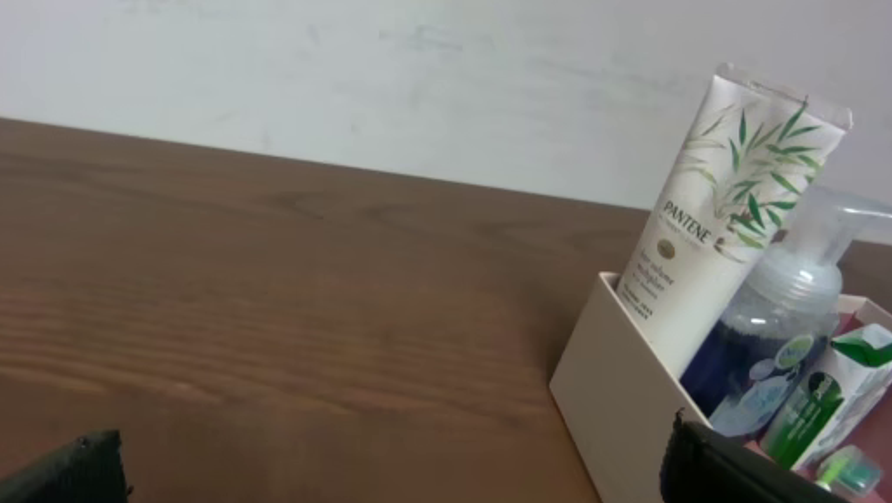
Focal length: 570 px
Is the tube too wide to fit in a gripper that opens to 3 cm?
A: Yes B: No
A
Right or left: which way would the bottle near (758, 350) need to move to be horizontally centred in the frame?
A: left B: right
A
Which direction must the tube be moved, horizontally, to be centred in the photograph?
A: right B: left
B
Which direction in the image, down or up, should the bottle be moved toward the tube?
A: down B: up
B
